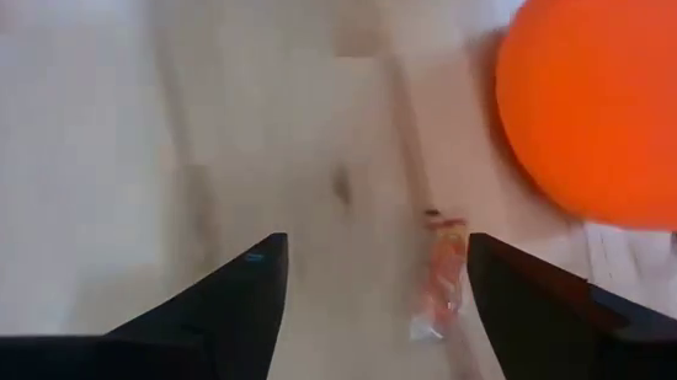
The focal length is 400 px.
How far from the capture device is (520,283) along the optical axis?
8.1 centimetres

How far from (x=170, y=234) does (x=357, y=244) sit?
84mm

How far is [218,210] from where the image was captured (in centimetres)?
17.7

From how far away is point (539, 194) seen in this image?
9.19 inches

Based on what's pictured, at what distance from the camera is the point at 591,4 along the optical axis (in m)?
0.147

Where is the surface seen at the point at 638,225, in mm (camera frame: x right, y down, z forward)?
(148, 18, 191)

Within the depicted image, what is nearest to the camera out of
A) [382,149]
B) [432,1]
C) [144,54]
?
[144,54]

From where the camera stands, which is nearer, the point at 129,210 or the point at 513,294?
the point at 513,294

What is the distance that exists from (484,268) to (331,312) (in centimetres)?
10.5

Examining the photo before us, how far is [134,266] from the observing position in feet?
0.539

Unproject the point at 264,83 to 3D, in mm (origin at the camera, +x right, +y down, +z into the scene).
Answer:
(-36, -51, 192)

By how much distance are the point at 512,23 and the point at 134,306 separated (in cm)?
22.4

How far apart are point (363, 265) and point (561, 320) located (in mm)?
129

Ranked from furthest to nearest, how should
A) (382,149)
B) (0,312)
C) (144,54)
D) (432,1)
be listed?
1. (432,1)
2. (382,149)
3. (144,54)
4. (0,312)

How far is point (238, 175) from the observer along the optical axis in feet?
0.598

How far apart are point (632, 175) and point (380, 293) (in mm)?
119

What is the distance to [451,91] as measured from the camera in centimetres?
22.5

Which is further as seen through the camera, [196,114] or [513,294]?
[196,114]

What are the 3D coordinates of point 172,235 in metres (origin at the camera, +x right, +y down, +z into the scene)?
(-0.070, 0.019, 0.170)

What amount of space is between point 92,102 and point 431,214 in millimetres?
164

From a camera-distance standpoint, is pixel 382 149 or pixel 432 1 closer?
pixel 382 149

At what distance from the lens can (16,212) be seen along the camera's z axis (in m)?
0.155

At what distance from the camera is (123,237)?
0.540ft
